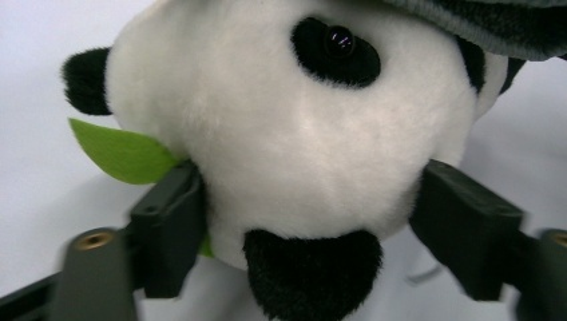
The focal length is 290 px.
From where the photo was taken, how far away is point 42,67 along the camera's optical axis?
18.8 centimetres

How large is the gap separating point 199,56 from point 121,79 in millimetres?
42

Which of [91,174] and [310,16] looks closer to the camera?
[310,16]

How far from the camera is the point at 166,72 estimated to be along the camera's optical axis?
0.104 m

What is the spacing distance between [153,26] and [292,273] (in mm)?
103

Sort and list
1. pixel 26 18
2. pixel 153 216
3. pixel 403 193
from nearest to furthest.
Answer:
pixel 153 216
pixel 403 193
pixel 26 18

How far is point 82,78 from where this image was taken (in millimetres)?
126

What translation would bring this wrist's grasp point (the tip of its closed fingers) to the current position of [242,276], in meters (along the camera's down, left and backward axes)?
(0.045, 0.028, -0.018)

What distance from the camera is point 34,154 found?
0.482ft

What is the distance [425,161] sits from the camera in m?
0.089

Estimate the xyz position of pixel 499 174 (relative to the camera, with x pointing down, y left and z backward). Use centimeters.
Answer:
(1.0, -15.8, -21.1)

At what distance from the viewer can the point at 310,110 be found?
0.309 feet

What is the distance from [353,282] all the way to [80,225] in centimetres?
12.0

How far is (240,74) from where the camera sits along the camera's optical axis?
9.3 centimetres

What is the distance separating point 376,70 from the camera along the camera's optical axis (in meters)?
0.100

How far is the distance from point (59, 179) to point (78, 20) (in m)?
0.160

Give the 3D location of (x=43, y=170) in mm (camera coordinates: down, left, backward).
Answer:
(5, 119, -142)

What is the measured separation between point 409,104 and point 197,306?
11.5 centimetres

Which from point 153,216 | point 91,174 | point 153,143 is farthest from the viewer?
point 91,174

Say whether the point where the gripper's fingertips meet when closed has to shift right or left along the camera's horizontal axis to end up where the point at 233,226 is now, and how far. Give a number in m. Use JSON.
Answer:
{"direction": "left", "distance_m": 0.027}

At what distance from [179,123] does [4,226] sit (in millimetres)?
92

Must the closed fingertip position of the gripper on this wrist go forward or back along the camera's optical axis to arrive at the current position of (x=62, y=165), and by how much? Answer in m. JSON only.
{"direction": "forward", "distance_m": 0.033}

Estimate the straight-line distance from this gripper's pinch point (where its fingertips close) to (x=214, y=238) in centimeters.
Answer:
4.4

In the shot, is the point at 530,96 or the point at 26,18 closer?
the point at 26,18

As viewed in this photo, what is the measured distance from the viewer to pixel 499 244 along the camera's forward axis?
6.5 cm

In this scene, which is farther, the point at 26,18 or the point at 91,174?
the point at 26,18

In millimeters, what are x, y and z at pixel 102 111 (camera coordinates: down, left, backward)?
(-23, 86, -137)
